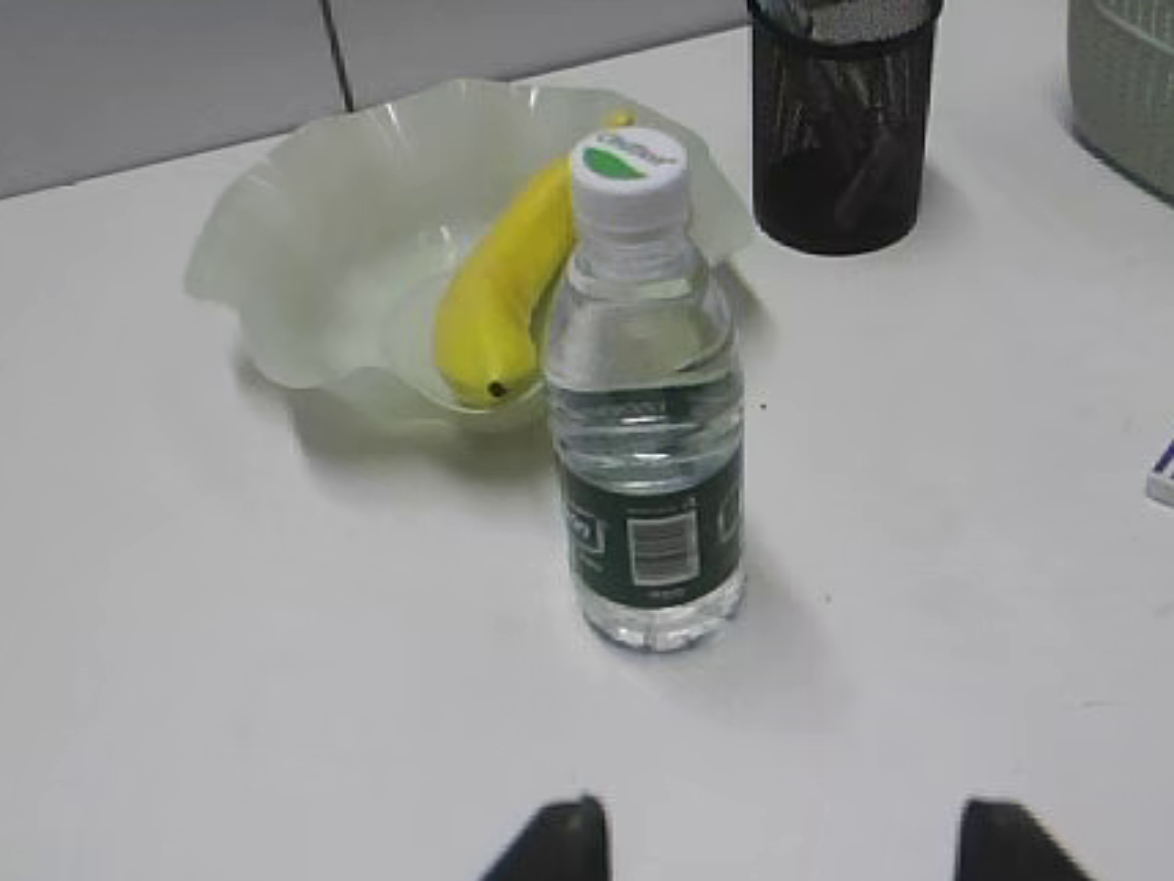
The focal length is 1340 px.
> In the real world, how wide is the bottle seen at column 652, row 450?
54 mm
